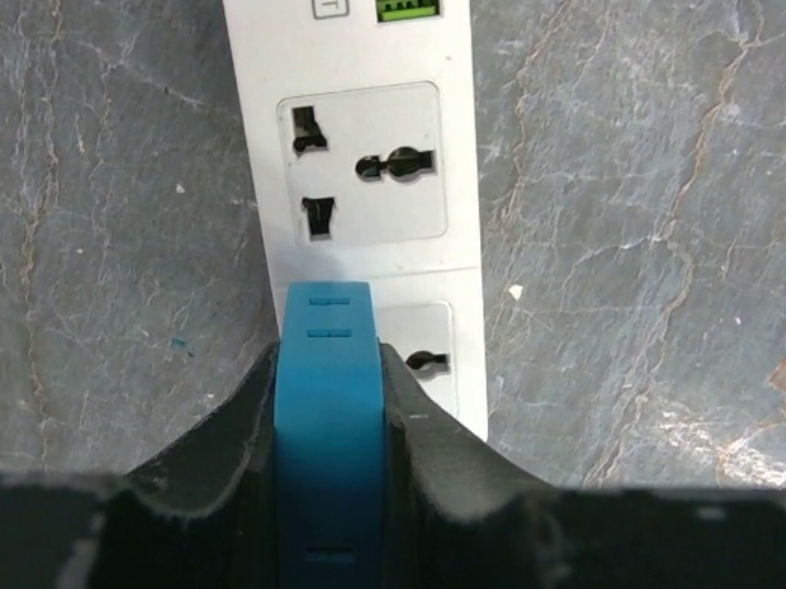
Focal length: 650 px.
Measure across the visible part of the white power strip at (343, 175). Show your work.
Physical size: about 4.8 cm
Edge pixels: (254, 180), (476, 169)
Apparent size = sqrt((476 - 254)^2 + (180 - 169)^2) = 222 px
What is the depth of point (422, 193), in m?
0.143
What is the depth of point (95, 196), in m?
0.173
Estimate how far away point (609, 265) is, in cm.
18.2
